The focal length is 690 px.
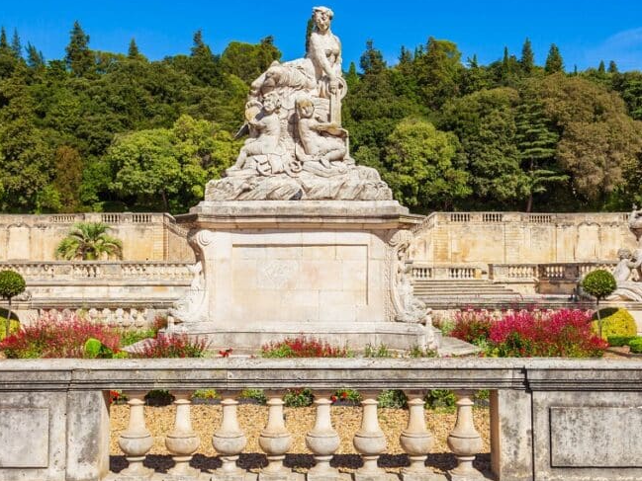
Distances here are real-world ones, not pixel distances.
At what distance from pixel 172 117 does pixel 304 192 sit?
54.0m

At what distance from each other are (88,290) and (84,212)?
86.0ft

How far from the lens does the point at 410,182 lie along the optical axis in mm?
54525

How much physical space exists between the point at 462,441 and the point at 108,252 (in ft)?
135

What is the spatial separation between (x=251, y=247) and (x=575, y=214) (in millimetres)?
41128

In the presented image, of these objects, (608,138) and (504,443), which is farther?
(608,138)

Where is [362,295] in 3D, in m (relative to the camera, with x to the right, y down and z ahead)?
(0.68, 0.92, 11.46)

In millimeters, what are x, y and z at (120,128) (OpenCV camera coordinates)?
(-18039, -10037, 61332)

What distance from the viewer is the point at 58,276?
28944 mm

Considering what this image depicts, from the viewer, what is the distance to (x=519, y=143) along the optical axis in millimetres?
57767

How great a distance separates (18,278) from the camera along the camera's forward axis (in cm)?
1814

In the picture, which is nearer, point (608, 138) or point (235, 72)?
point (608, 138)

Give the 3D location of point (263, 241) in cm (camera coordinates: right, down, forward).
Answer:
(-96, 2, 1146)

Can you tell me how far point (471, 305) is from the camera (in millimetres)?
17676

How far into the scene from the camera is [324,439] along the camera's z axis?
187 inches

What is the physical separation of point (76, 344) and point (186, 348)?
2.40 metres

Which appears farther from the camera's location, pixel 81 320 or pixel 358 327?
pixel 81 320

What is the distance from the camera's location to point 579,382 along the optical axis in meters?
4.51

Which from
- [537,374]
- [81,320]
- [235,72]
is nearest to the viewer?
[537,374]

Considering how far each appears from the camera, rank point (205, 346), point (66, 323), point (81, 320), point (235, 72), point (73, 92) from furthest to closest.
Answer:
point (235, 72), point (73, 92), point (81, 320), point (66, 323), point (205, 346)

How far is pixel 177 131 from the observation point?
5554 cm

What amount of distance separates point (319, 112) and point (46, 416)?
9.22 metres

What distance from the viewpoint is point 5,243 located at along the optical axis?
46.4 m
